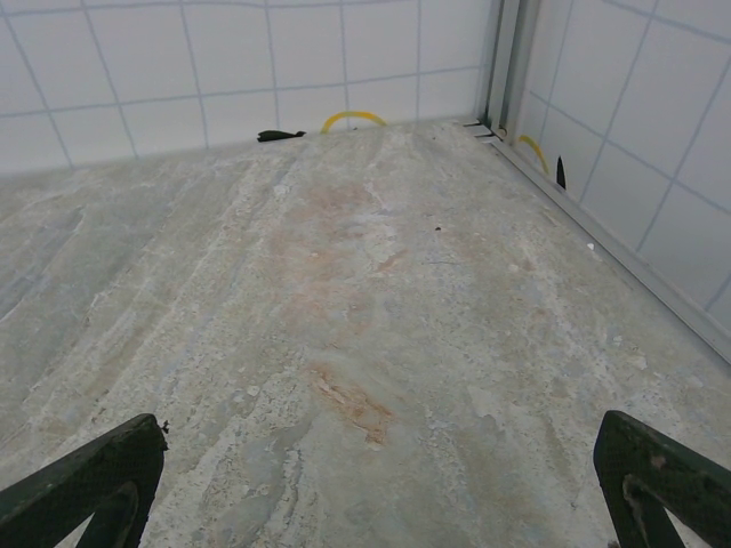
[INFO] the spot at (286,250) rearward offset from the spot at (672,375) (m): 0.081
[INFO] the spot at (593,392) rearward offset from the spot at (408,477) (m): 0.030
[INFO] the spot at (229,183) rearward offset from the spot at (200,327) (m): 0.120
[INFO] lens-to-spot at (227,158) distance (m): 0.405
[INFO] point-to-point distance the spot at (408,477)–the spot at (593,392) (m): 0.101
